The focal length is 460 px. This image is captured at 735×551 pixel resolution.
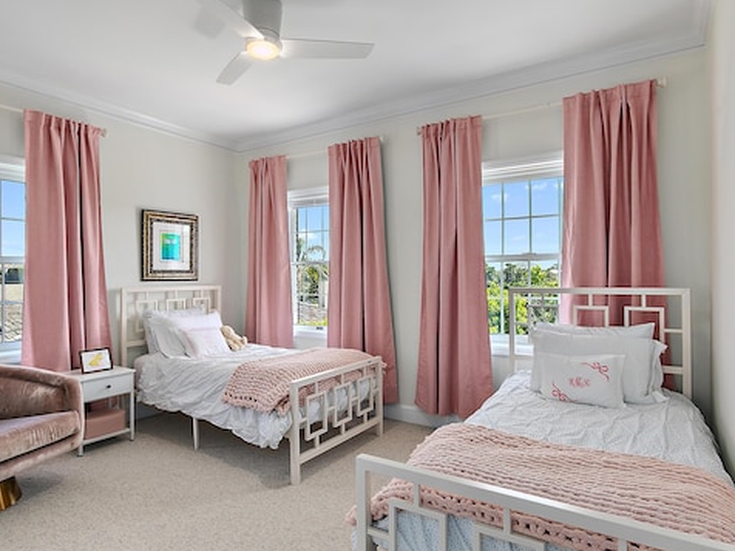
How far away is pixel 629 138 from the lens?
3078 mm

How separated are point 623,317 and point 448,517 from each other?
7.11ft

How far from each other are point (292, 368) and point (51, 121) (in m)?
2.70

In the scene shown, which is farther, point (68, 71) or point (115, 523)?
point (68, 71)

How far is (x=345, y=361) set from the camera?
3432 millimetres

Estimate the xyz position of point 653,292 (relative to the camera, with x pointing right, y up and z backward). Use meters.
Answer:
(1.74, -0.10, -2.87)

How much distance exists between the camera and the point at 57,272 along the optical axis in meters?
3.44

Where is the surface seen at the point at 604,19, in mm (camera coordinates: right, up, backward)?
(1397, 1516, -2741)

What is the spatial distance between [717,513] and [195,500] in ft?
8.11

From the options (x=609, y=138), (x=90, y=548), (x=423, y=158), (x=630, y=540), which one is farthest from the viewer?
(x=423, y=158)

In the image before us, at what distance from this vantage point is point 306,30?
9.12ft

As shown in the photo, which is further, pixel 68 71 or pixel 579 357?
pixel 68 71

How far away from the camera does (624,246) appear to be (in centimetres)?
309

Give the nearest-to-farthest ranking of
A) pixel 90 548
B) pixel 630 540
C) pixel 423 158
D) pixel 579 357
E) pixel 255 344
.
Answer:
pixel 630 540
pixel 90 548
pixel 579 357
pixel 423 158
pixel 255 344

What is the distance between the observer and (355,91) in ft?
12.3

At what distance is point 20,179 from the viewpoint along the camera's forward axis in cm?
349

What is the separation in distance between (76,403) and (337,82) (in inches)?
114

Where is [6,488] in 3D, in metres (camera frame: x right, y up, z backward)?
(-2.07, -1.22, -2.58)

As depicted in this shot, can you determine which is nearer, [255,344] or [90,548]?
[90,548]

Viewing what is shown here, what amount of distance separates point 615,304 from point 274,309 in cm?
308

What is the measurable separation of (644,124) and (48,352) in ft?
14.8

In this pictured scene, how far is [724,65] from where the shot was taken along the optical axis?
7.17 ft

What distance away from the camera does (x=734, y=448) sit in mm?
1991
